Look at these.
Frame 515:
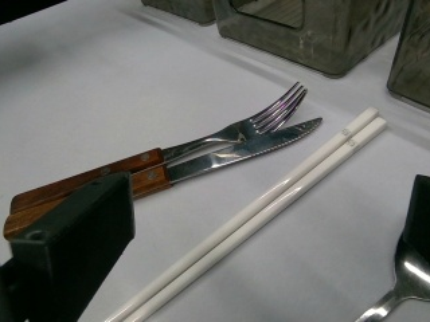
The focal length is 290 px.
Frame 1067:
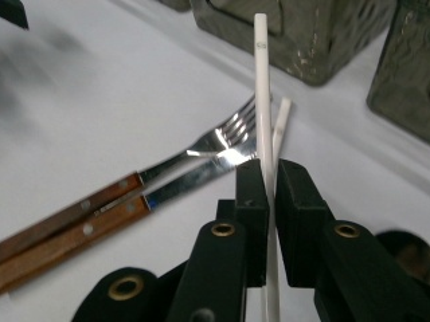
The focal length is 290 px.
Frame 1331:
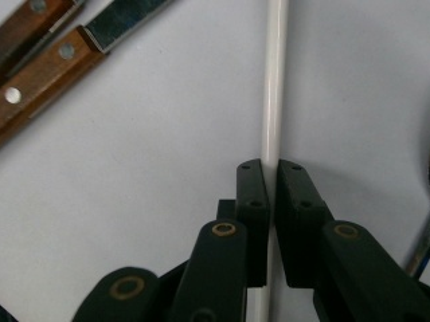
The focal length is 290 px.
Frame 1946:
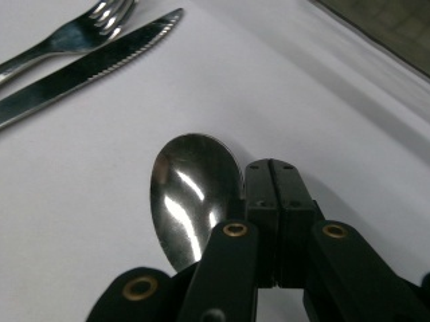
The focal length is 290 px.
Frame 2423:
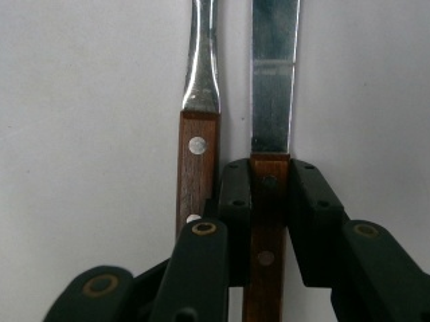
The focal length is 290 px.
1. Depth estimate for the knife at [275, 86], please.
80 millimetres, roughly.
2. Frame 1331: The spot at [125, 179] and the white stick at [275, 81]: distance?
Straight line: 69 millimetres.
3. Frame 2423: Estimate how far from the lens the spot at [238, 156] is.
Looks like 86 millimetres.
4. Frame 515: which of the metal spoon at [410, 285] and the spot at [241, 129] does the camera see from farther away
The spot at [241, 129] is more distant.
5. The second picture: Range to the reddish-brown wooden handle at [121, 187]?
194 millimetres.
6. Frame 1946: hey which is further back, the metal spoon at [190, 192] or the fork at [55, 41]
It's the fork.
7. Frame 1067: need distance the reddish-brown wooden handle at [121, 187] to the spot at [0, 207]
Around 99 millimetres, point to point.
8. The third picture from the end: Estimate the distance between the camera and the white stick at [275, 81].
It's about 101 millimetres away.
